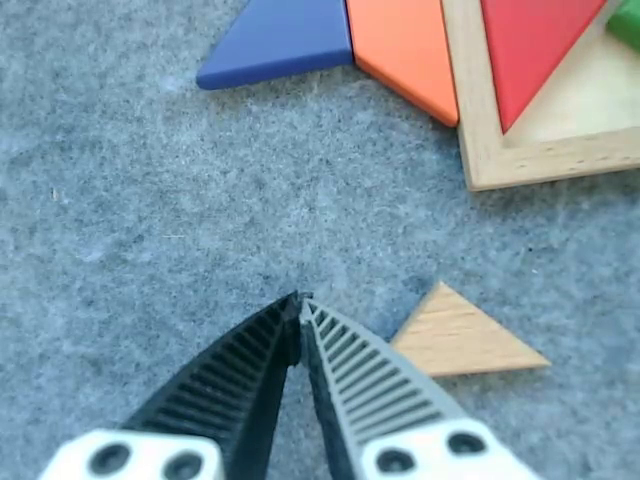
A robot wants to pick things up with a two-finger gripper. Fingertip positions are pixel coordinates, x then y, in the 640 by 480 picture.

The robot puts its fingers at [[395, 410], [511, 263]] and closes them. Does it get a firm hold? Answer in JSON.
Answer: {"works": true}

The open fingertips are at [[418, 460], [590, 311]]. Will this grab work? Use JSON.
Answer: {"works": false, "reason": "slips"}

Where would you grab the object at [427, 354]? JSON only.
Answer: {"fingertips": [[378, 416], [543, 265]]}

